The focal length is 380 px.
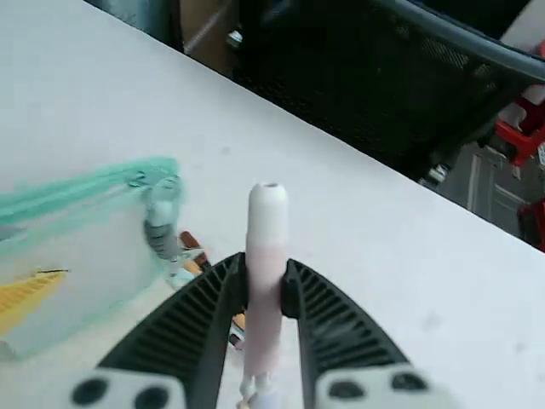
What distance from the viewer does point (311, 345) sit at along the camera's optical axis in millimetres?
92

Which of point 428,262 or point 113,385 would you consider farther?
point 428,262

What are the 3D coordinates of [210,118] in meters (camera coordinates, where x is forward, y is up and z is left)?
(0.538, 0.122, 0.098)

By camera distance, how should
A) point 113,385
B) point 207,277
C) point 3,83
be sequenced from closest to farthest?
1. point 113,385
2. point 207,277
3. point 3,83

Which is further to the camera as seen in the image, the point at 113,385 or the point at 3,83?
the point at 3,83

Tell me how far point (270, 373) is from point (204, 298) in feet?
0.183

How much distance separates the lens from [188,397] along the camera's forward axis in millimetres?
79

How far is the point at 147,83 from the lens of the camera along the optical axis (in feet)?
1.775

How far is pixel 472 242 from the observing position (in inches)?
22.22

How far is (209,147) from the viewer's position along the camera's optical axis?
1.671ft

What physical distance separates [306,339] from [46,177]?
1.409 feet

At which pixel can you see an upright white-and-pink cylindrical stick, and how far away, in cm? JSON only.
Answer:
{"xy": [266, 247], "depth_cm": 12.8}

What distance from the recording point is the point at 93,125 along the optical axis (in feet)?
1.566

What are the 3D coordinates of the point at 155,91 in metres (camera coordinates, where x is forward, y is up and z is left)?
(0.536, 0.158, 0.174)

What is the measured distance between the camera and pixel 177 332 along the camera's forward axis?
0.094m

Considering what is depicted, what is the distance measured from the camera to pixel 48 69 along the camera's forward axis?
20.07 inches

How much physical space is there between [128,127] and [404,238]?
1.290ft

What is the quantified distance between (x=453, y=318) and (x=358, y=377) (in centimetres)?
47.6
